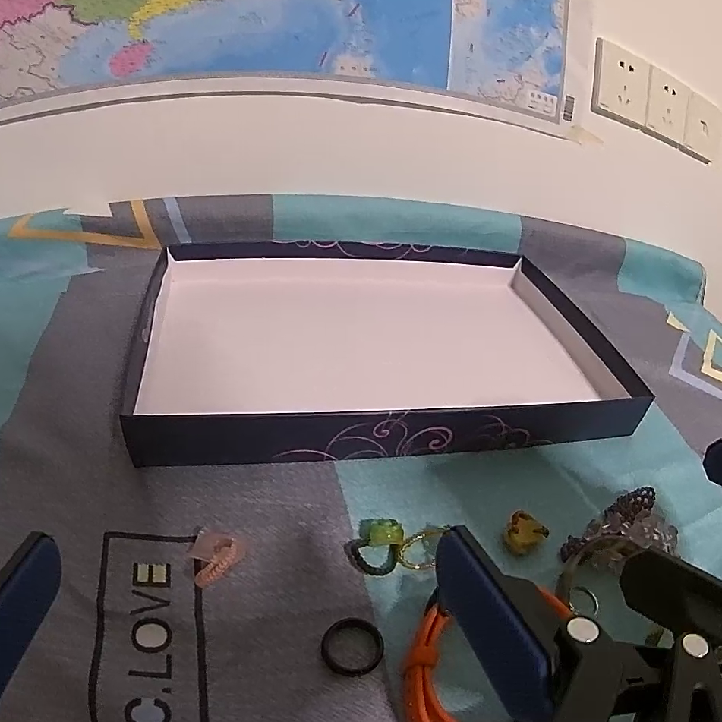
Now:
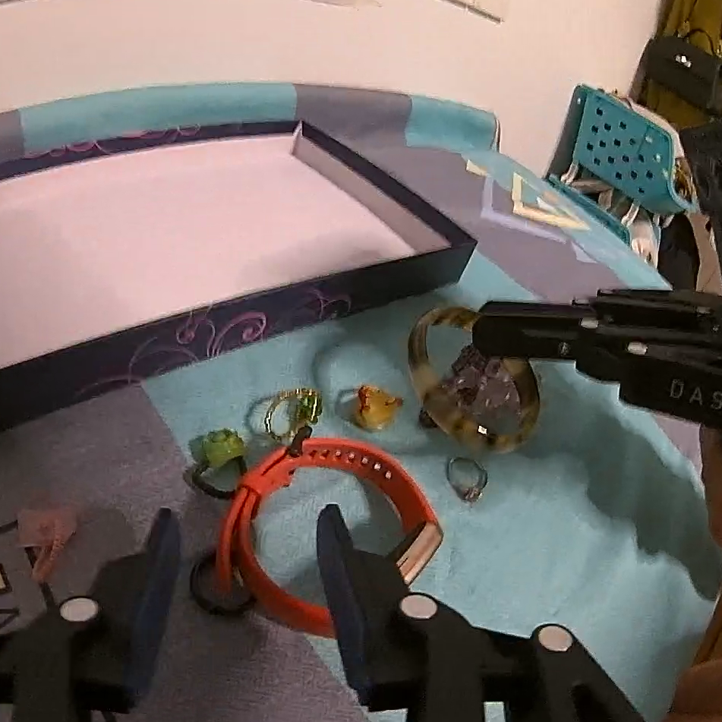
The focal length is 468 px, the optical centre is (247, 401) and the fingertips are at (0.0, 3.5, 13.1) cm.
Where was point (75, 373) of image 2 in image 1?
[280, 437]
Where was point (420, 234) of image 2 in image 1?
[607, 382]
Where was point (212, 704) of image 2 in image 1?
out of view
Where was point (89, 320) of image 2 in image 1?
[303, 397]
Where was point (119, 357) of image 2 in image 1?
[322, 434]
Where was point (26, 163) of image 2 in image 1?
[273, 247]
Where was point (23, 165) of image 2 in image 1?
[270, 249]
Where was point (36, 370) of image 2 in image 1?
[249, 424]
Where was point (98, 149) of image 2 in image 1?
[338, 250]
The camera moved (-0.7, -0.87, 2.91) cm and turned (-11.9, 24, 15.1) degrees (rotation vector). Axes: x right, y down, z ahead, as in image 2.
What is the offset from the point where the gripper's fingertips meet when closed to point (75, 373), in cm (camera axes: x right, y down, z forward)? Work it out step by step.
Same point in image 1: (280, 437)
Lens distortion: small
Corrected for the turn = (280, 437) rotated by (11.9, -24, -15.1) degrees = (74, 355)
Parallax in y = 355 - 373 = -18 px
Pixels from centre = 355 - 401 = -46 px
Depth = (focal length × move down - pixels from centre × move ahead) / parallax = (468 × (-0.87) - (-46) × 2.91) / (-18) = (-407.16 - (-133.86)) / (-18) = -273.3 / (-18) = 15.2 cm
Right of the camera ≈ -5.9 cm
Down from the camera ≈ -1.0 cm
From the fingertips = (right, down, depth) - fingertips = (-5.9, -1.0, 15.2) - (0.0, 3.5, 13.1) = (-5.9, -4.5, 2.1) cm
Would the fingertips close on that exact spot? no
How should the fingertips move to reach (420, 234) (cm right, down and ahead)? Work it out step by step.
Same point in image 1: (607, 382)
Lens distortion: too large to triangulate
Estimated depth ≈ 27.3 cm
Right of the camera ≈ 11.1 cm
Down from the camera ≈ -10.8 cm
From the fingertips = (right, down, depth) - fingertips = (11.1, -10.8, 27.3) - (0.0, 3.5, 13.1) = (11.1, -14.3, 14.2) cm
Would the fingertips close on that exact spot? no
